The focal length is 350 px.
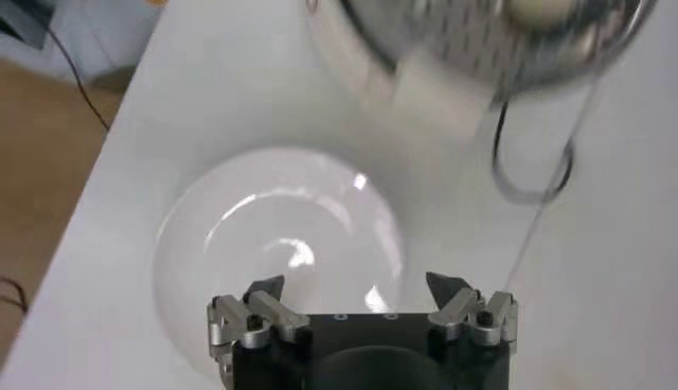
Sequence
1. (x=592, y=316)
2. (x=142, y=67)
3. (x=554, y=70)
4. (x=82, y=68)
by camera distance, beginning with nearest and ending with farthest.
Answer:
(x=554, y=70) < (x=142, y=67) < (x=592, y=316) < (x=82, y=68)

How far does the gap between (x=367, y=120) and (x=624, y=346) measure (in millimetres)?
413

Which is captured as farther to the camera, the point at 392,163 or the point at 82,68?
the point at 82,68

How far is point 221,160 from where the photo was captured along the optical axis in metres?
0.422

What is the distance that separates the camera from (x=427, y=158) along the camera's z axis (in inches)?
19.46

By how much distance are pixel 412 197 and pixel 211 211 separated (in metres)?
0.268

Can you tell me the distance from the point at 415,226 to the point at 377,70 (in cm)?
25.1

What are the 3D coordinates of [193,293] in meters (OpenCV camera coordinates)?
(-0.182, 0.112, 0.425)

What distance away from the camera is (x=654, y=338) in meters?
0.389

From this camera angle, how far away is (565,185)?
0.564 meters

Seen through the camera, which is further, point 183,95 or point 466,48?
point 183,95

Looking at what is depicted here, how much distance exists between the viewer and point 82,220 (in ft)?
1.277

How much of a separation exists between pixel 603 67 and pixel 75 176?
4.193 feet

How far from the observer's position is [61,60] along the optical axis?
0.795m

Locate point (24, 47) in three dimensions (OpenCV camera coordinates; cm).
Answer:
(-71.8, -34.9, 78.5)

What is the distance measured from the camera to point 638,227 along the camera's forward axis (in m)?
0.485

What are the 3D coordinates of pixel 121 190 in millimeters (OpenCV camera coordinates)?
(-253, -13, 397)

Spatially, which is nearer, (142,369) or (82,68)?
(142,369)

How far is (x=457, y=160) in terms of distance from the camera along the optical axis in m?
0.507

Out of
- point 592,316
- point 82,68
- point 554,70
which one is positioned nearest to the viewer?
point 554,70

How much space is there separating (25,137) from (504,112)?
1.254 metres

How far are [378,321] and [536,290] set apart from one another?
1.686ft

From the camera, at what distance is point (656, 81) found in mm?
552
